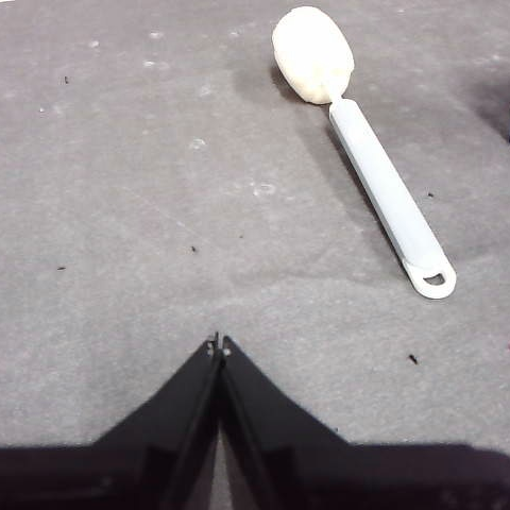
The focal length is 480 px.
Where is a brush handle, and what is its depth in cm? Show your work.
Pixel: (414, 241)
Edge pixels: (375, 206), (407, 189)
Size in pixels = √((407 - 375)² + (206 - 189)²) = 36 px
Physical size ≈ 1.9 cm
Depth = focal length × physical size / size in pixels = 480 × 1.9 / 36 = 25.3 cm
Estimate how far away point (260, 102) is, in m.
0.388
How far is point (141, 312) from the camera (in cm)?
23.6
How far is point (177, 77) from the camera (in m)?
0.430
